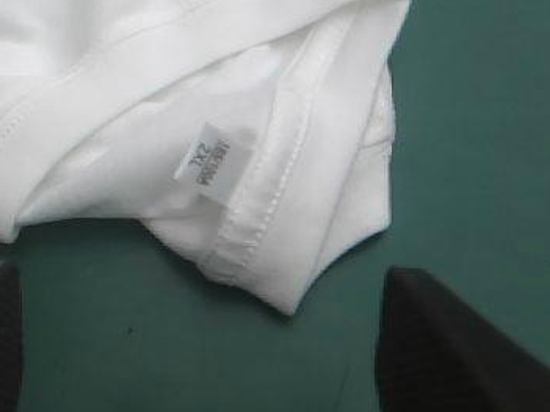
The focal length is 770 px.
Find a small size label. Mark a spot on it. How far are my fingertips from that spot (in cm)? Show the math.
Where the fingertips would meet: at (199, 318), depth ≈ 12.2 cm
Small size label: at (215, 160), depth ≈ 18.4 cm
Forward = object depth - fingertip depth = 18.4 - 12.2 = 6.2 cm
Right of the fingertips ≈ 0.4 cm
Down from the fingertips ≈ -2.1 cm
Distance = sqrt(forward^2 + right^2 + down^2) = sqrt(6.2^2 + 0.4^2 + (-2.1)^2) = 6.6 cm
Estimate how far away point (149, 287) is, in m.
0.209
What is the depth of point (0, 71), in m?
0.227
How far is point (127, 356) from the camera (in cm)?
20.1
